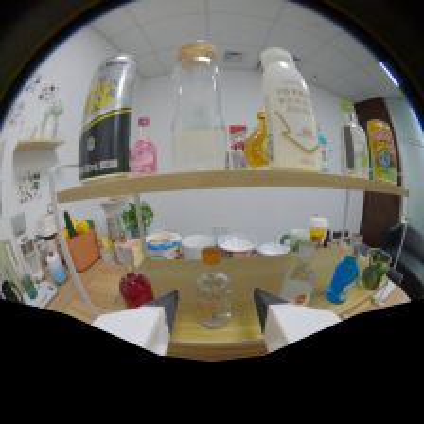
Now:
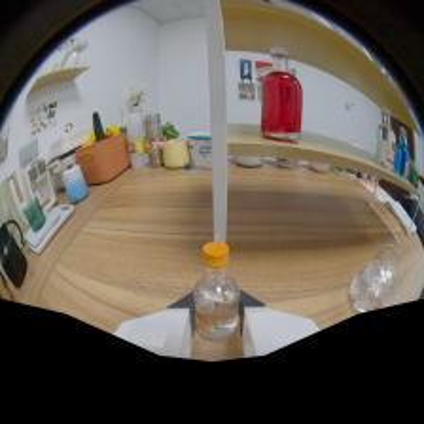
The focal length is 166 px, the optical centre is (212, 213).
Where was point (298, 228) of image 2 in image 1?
hidden
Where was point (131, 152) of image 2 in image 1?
[100, 246]
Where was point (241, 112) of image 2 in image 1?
hidden
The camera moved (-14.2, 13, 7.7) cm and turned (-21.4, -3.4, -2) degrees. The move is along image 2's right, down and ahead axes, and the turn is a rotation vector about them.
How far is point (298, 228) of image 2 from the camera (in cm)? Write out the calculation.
Match in image 1: hidden, so can't triangulate
Estimated depth ≈ 27.0 cm
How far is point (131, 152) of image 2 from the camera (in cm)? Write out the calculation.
Match in image 1: (100, 246)
Lens distortion: too large to triangulate
Estimated depth ≈ 53.6 cm
